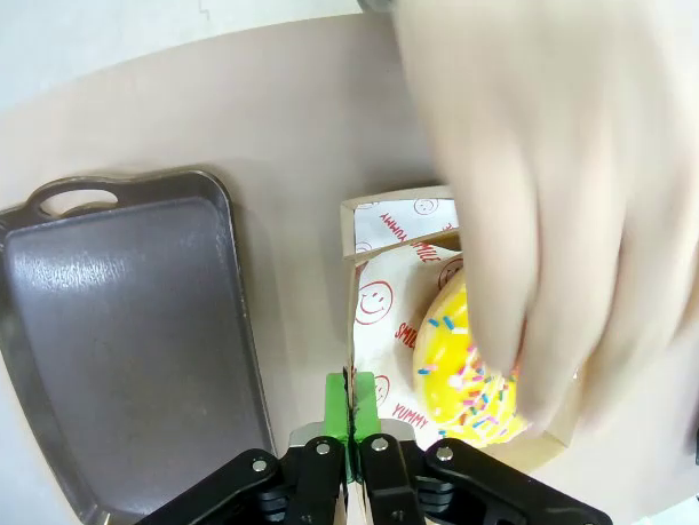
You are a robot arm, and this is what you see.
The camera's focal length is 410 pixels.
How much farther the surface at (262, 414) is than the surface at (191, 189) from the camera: 4.5 centimeters.
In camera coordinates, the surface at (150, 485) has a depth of 35.9 centimeters.
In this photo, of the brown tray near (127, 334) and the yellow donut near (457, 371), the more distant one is the brown tray.
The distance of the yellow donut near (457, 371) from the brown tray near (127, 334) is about 28.5 centimeters.
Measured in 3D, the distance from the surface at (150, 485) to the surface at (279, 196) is 33.2 centimeters.
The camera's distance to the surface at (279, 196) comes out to 30.0 centimeters.
